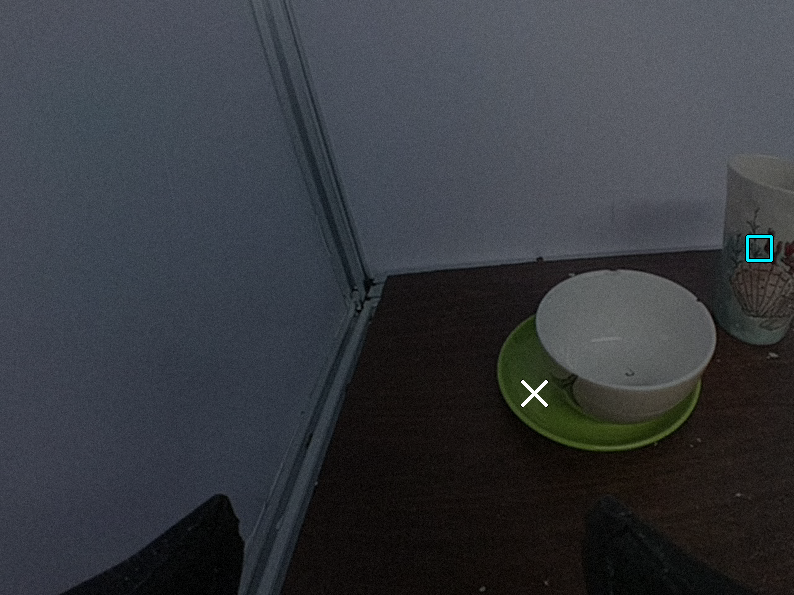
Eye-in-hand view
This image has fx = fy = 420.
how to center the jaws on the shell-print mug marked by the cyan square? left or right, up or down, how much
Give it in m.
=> 0.25 m right, 0.03 m up
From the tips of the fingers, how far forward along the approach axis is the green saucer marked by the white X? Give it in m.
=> 0.17 m
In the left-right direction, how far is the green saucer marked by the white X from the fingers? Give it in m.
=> 0.08 m right
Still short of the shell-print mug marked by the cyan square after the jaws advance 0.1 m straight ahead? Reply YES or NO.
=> YES
